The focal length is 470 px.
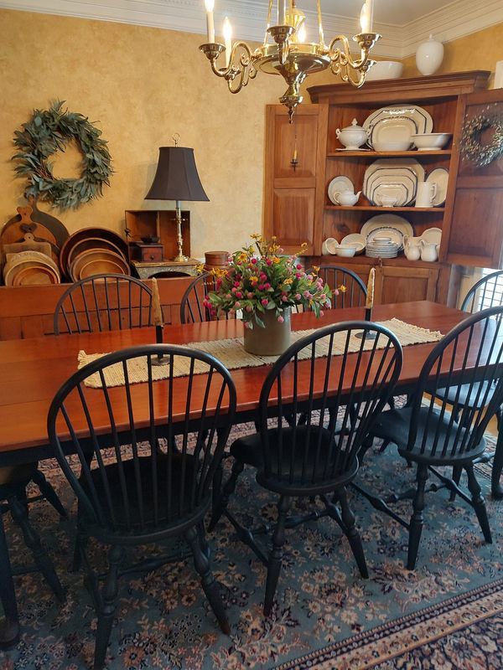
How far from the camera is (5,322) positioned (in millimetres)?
2836

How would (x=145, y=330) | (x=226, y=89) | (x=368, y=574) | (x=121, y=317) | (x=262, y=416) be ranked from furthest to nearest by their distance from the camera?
1. (x=226, y=89)
2. (x=121, y=317)
3. (x=145, y=330)
4. (x=368, y=574)
5. (x=262, y=416)

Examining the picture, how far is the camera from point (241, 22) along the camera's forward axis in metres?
3.54

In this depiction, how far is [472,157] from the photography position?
328 centimetres

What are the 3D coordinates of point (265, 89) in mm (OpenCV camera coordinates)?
(110, -1965, 3732)

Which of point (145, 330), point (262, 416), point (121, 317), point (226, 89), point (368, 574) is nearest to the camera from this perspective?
point (262, 416)

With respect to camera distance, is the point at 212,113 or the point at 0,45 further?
the point at 212,113

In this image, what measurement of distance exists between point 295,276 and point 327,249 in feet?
8.53

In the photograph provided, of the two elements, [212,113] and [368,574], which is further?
[212,113]

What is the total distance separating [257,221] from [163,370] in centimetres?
258

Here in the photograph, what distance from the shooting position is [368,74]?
12.3ft

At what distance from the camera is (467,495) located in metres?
2.21

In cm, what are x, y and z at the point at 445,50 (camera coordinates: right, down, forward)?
(152, -223, 365)

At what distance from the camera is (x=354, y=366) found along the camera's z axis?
1.78 metres

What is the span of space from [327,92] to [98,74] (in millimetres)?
1736

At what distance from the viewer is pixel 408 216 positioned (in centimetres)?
415

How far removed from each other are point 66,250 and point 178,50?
169 centimetres

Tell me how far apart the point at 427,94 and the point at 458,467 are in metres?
2.81

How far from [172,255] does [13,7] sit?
6.14ft

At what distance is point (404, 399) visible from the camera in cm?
325

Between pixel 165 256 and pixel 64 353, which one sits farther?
pixel 165 256

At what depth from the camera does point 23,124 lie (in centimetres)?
317

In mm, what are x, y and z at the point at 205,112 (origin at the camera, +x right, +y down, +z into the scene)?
(-354, -1724, 3619)
